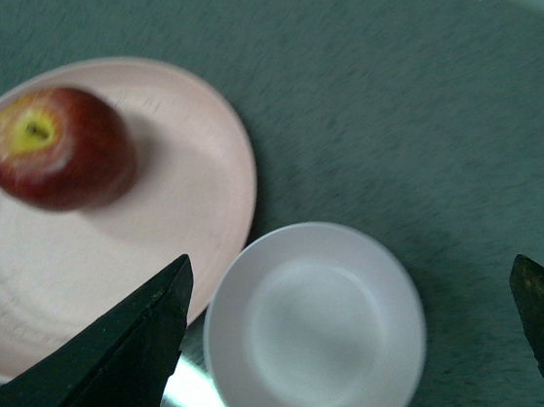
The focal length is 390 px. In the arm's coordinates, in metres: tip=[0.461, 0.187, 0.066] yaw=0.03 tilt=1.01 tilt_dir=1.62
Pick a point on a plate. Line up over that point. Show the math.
Plate: at (315, 321)
Spot straight below the gripper: (328, 335)
Gap right in the image ~ -0.009 m
Gap up in the image ~ 0.008 m
Image right, in the arm's axes = (cos(yaw), sin(yaw)) = (cos(0.03), sin(0.03)) = (1.000, 0.030)
Image up, in the arm's axes = (-sin(yaw), cos(yaw)) = (-0.030, 1.000)
Move = gap right * image right + gap up * image up = -0.009 * (1.000, 0.030) + 0.008 * (-0.030, 1.000) = (-0.009, 0.008) m
New position = tip + move = (0.461, 0.187) + (-0.009, 0.008) = (0.452, 0.195) m
Length of the move = sqrt((-0.009)**2 + 0.008**2) = 0.012 m
Lined up already (within 0.02 m)? 0.012 < 0.02, so yes
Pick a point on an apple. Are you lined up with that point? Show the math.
Apple: at (68, 153)
Spot straight below the gripper: (328, 335)
Gap right in the image ~ -0.153 m
Gap up in the image ~ 0.088 m
Image right, in the arm's axes = (cos(yaw), sin(yaw)) = (cos(0.03), sin(0.03)) = (1.000, 0.030)
Image up, in the arm's axes = (-sin(yaw), cos(yaw)) = (-0.030, 1.000)
Move = gap right * image right + gap up * image up = -0.153 * (1.000, 0.030) + 0.088 * (-0.030, 1.000) = (-0.156, 0.083) m
New position = tip + move = (0.461, 0.187) + (-0.156, 0.083) = (0.305, 0.270) m
Length of the move = sqrt((-0.156)**2 + 0.083**2) = 0.177 m
Lined up (within 0.02 m)? 0.177 >= 0.02, so no
